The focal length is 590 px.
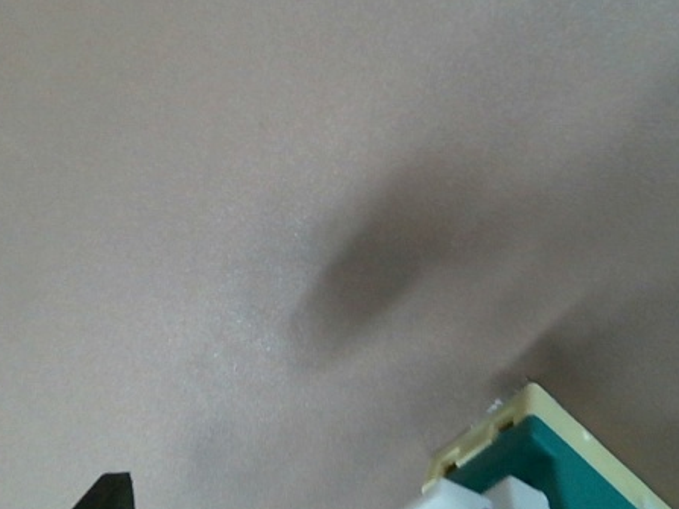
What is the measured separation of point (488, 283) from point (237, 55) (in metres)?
0.09

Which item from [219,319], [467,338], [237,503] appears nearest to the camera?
[467,338]

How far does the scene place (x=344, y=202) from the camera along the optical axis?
166 mm

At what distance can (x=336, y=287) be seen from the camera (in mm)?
174

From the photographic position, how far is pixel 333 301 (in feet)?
0.58

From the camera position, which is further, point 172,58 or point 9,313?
point 9,313

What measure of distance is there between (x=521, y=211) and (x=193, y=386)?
12.5cm

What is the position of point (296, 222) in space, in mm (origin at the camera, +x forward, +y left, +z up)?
(172, 12, 9)

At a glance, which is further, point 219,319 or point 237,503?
point 237,503

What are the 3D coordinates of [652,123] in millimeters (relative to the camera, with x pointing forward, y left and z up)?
(136, -73, 31)

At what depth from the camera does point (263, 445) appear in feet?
0.66

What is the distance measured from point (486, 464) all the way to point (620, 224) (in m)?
0.07

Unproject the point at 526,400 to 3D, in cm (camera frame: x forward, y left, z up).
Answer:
(15.9, -5.1, -4.0)

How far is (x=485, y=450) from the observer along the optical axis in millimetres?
157

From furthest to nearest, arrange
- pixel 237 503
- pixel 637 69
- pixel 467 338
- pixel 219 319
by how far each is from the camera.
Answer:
1. pixel 237 503
2. pixel 219 319
3. pixel 467 338
4. pixel 637 69

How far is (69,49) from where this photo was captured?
0.587 ft

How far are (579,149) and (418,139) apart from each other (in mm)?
40

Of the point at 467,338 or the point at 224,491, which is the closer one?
the point at 467,338

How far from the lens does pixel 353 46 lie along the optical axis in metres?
0.15

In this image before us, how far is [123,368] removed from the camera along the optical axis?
0.692 ft

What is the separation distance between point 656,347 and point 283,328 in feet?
0.35

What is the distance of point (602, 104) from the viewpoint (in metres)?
0.14

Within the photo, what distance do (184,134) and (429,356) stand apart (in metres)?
0.10
